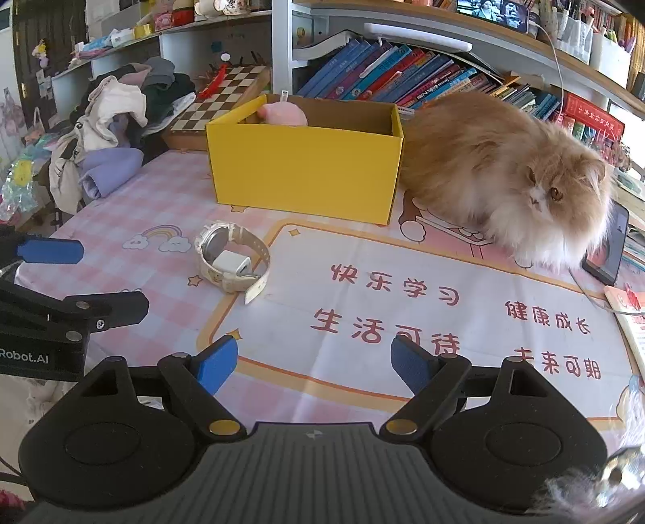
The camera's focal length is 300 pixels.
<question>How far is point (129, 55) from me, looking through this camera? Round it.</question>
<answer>81 cm</answer>
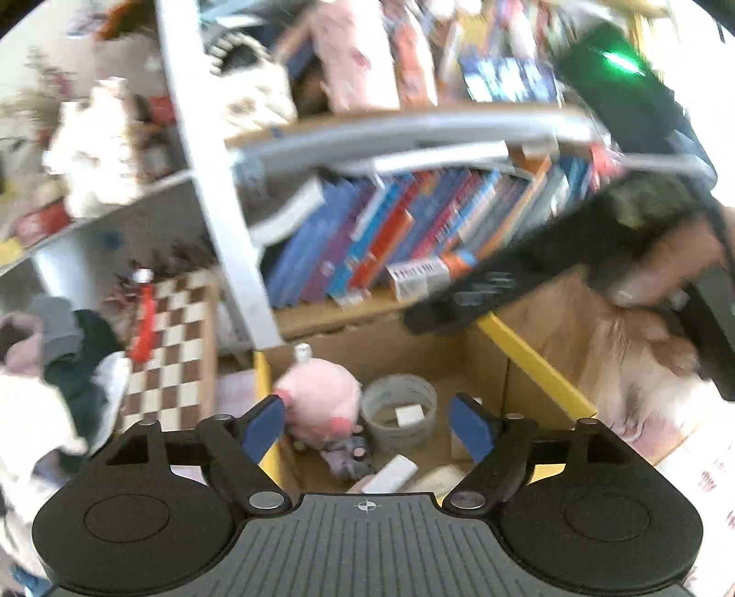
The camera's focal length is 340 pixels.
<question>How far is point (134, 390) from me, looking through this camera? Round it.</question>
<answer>37 cm</answer>
